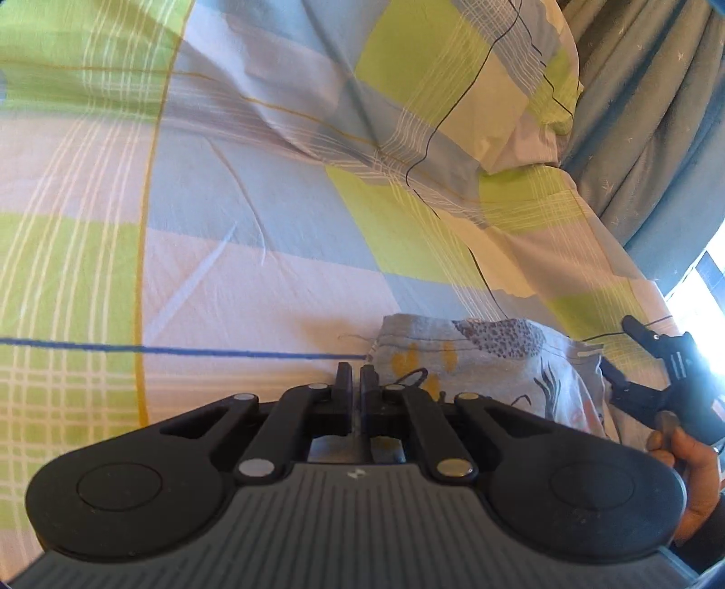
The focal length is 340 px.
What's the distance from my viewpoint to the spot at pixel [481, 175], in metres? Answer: 0.532
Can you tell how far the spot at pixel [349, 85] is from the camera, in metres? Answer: 0.294
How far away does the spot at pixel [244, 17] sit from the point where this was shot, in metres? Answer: 0.187
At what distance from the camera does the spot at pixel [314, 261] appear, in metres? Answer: 0.223
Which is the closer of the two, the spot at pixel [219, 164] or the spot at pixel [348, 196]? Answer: spot at pixel [219, 164]
